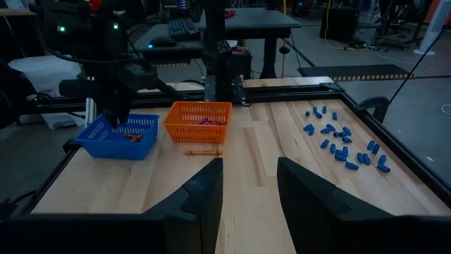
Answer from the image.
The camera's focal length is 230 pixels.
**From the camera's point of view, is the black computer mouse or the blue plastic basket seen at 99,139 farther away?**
the black computer mouse

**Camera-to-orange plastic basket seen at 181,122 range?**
around 59.9 cm

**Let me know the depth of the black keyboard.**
around 114.1 cm

